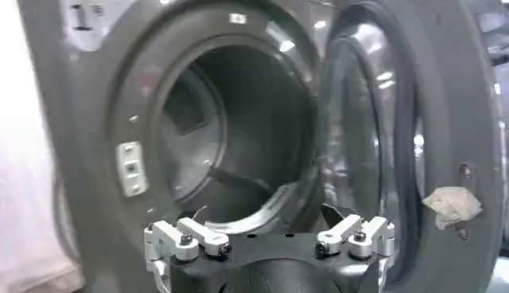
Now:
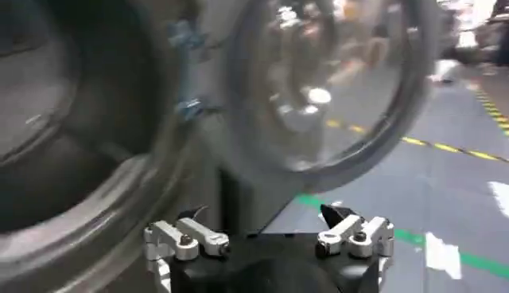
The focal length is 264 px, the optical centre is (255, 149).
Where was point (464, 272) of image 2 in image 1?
out of view
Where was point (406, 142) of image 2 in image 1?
out of view
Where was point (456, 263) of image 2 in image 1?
out of view
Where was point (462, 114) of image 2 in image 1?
out of view
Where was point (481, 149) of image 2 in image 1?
out of view
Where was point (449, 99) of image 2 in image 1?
out of view
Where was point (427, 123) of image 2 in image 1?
out of view
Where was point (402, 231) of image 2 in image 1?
out of view
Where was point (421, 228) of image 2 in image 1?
out of view
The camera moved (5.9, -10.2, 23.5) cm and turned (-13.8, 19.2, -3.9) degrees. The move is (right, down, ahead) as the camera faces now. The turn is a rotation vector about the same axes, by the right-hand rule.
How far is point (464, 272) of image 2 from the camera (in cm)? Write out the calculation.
Same point in image 1: out of view, so can't triangulate
Estimated depth ≈ 79.4 cm
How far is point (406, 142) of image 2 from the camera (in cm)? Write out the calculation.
Same point in image 1: out of view, so can't triangulate
Estimated depth ≈ 175.9 cm
